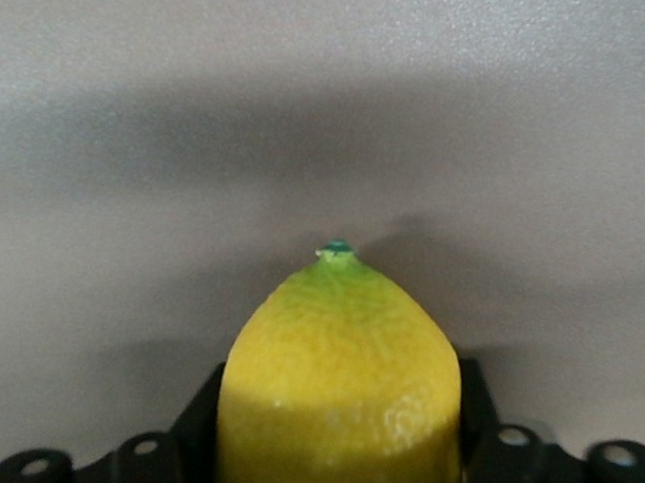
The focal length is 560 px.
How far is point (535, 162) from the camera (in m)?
0.149
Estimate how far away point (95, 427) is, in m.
0.171
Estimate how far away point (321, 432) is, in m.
0.107
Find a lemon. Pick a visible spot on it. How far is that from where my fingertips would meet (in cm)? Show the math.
Where the fingertips would meet: pixel (348, 381), depth ≈ 16.4 cm
Lemon: pixel (341, 393), depth ≈ 11.0 cm
Ahead = object depth − fingertip depth = 11.0 − 16.4 = -5.4 cm
Right of the fingertips ≈ 0.2 cm
Down from the fingertips ≈ -1.7 cm
Distance = √(ahead² + right² + down²) = √((-5.4)² + 0.2² + (-1.7)²) = 5.7 cm
